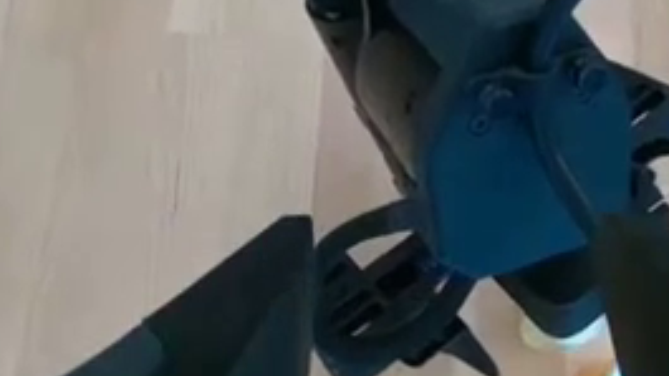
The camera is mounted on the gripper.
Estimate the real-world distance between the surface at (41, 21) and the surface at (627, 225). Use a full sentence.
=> The straight-line distance between the surface at (41, 21) and the surface at (627, 225) is 44.5 centimeters.
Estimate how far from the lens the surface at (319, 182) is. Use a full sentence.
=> Looking through the camera, the surface at (319, 182) is about 46.3 centimeters away.
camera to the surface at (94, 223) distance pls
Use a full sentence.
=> The depth at the surface at (94, 223) is 45.3 centimeters.
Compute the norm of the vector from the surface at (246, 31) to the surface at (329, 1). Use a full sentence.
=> Going straight from the surface at (246, 31) to the surface at (329, 1) covers 25.6 centimeters.
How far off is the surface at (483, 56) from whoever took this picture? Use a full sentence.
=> From where the picture was taken, the surface at (483, 56) is about 18.8 centimeters away.
